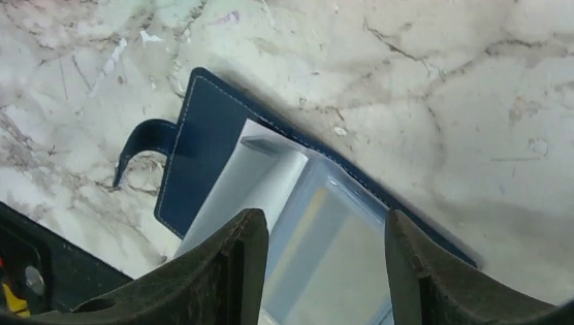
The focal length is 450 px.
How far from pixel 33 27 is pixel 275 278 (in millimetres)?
249

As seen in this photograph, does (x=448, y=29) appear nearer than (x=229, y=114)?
Yes

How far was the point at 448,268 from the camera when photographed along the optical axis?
89 mm

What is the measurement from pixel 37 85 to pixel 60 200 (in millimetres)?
91

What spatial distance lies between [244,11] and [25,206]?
31.1cm

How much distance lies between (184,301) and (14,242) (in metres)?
0.422

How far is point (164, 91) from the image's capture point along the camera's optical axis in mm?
264

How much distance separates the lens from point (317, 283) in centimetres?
21.8

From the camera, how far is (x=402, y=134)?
0.181 meters

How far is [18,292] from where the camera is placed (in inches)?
18.04

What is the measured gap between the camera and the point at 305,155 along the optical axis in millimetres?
204

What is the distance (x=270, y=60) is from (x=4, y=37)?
0.835 ft

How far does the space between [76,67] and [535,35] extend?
280 millimetres

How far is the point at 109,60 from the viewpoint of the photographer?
0.288 m

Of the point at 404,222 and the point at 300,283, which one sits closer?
the point at 404,222

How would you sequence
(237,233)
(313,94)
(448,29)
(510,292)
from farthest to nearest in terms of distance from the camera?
(313,94)
(448,29)
(237,233)
(510,292)

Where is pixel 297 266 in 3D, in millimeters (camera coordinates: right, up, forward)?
(6, -51, 222)

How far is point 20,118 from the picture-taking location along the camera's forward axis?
379 millimetres

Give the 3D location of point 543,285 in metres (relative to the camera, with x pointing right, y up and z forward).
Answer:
(0.098, -0.047, 0.160)

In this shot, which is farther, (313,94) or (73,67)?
(73,67)

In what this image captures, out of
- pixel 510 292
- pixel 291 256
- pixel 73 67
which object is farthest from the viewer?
pixel 73 67

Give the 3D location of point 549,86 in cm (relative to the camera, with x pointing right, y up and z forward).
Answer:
(9.0, 2.6, 14.3)

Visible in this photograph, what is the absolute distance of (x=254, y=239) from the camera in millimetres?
134
